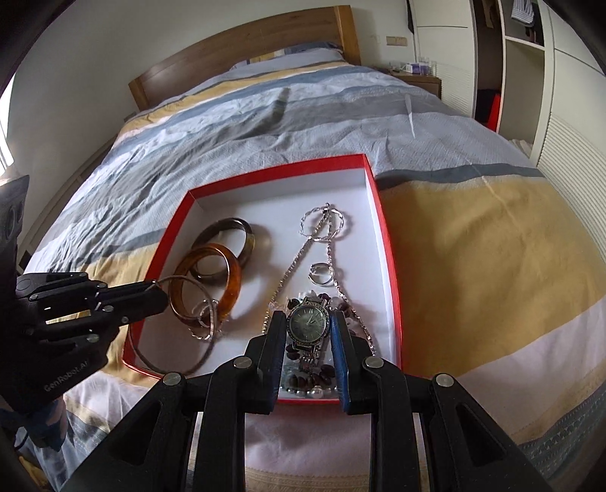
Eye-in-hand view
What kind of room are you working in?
A bedroom.
More than 0.2 meters between the camera and pixel (276, 382)?
no
Which is further into the scene, the round-faced wristwatch at (309, 322) or pixel (322, 149)?
pixel (322, 149)
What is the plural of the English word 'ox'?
The plural of 'ox' is 'oxen'.
Can you tell how far the red box at (386, 234) is from the camera?
0.147 meters
Which is closer to the camera if you compare pixel (270, 394) and the bedside table at (420, 79)?
pixel (270, 394)
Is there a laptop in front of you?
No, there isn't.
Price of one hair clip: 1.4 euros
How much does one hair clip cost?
1.4 euros.
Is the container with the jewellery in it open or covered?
It is open, with its contents showing.
